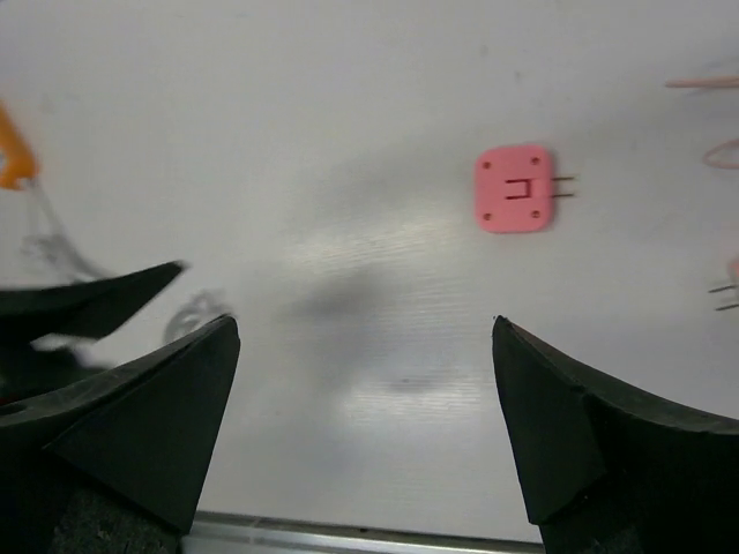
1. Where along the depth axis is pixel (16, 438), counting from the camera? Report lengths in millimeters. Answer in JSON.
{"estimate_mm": 61}
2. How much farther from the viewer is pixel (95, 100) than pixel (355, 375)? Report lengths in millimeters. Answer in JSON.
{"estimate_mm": 153}
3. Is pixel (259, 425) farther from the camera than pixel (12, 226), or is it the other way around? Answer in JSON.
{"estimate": "pixel (12, 226)"}
